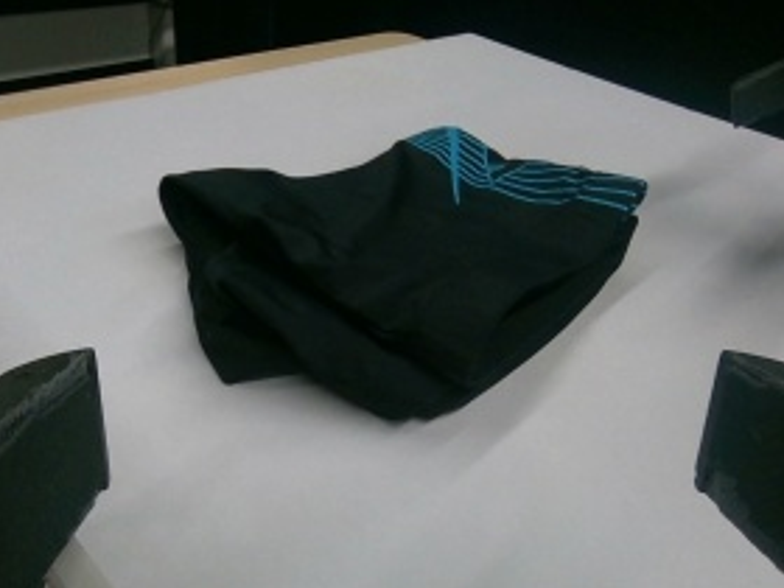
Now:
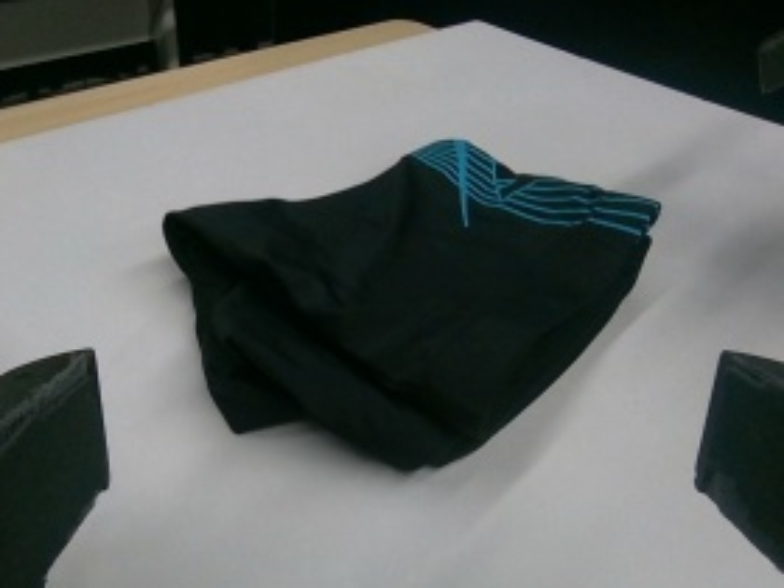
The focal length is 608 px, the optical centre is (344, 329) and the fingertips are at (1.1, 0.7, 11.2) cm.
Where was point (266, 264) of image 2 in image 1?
[261, 220]
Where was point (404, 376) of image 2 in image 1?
[395, 325]
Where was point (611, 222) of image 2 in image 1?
[599, 199]
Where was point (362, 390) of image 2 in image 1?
[353, 338]
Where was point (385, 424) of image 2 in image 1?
[376, 373]
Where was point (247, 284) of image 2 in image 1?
[241, 242]
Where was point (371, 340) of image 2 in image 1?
[362, 291]
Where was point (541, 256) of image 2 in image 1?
[531, 228]
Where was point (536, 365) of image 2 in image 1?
[526, 322]
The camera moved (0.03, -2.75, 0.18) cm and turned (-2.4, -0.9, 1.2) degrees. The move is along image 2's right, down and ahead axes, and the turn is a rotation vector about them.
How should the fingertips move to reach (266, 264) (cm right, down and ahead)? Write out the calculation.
In image 1: (261, 220)
Lens distortion: small
Without the rotation = (261, 220) rotated by (2.4, 0.9, -1.2) degrees = (268, 195)
Parallax in y = 195 - 264 = -69 px
Pixels from centre = 195 - 329 = -134 px
Depth = (focal length * move down - pixels from centre * move ahead) / parallax = (608 * (-2.75) - (-134) * 0.18) / (-69) = (-1672 - (-24.12)) / (-69) = -1647.88 / (-69) = 23.9 cm
Right of the camera = (x - centre x) * depth / focal length = (266 - 344) * 23.9 / 608 = -3.1 cm
Down from the camera = (y - centre y) * depth / focal length = (264 - 329) * 23.9 / 608 = -2.6 cm
From the fingertips = (right, down, depth) - fingertips = (-3.1, -2.6, 23.9) - (1.1, 0.7, 11.2) = (-4.2, -3.3, 12.7) cm
Would the fingertips close on that exact spot? no
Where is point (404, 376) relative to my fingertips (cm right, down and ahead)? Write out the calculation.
In image 1: (395, 325)
Lens distortion: small
Without the rotation = (395, 325) rotated by (2.4, 0.9, -1.2) degrees = (404, 298)
Parallax in y = 298 - 376 = -78 px
Pixels from centre = 298 - 329 = -31 px
Depth = (focal length * move down - pixels from centre * move ahead) / parallax = (608 * (-2.75) - (-31) * 0.18) / (-78) = (-1672 - (-5.58)) / (-78) = -1666.42 / (-78) = 21.4 cm
Right of the camera = (x - centre x) * depth / focal length = (404 - 344) * 21.4 / 608 = 2.1 cm
Down from the camera = (y - centre y) * depth / focal length = (376 - 329) * 21.4 / 608 = 1.7 cm
From the fingertips = (right, down, depth) - fingertips = (2.1, 1.7, 21.4) - (1.1, 0.7, 11.2) = (1.0, 1.0, 10.2) cm
Would the fingertips close on that exact spot? no
